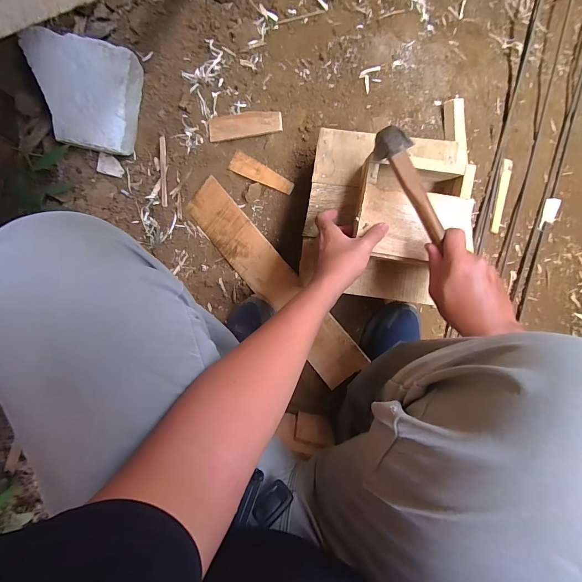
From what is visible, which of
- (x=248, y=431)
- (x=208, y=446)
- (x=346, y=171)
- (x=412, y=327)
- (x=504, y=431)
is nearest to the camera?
(x=504, y=431)

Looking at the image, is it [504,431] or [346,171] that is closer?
[504,431]

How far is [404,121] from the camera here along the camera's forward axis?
59.9 centimetres

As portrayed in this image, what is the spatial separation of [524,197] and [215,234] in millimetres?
665

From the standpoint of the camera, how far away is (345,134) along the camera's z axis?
20.79 inches

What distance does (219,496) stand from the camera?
22.6 centimetres

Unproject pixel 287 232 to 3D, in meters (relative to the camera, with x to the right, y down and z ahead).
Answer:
(-0.006, -0.119, 0.647)

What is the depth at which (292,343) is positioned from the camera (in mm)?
322

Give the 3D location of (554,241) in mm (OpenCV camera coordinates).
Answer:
(583, -110, 709)

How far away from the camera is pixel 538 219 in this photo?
2.298 feet

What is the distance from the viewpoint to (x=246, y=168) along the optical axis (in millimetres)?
666

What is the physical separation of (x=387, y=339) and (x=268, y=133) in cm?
47.1

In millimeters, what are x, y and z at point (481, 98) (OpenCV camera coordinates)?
(383, -386, 642)

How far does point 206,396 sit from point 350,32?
73.7 centimetres

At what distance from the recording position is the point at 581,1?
2.409ft

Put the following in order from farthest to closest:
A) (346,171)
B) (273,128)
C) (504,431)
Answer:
(273,128), (346,171), (504,431)

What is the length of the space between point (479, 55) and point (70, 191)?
2.964ft

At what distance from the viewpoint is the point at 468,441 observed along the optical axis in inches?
7.03

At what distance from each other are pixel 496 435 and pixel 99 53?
840 mm

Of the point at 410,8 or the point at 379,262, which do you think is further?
the point at 410,8

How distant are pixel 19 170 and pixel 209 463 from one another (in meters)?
0.786

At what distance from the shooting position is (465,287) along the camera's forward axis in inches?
14.68

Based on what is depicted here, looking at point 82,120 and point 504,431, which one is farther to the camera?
point 82,120
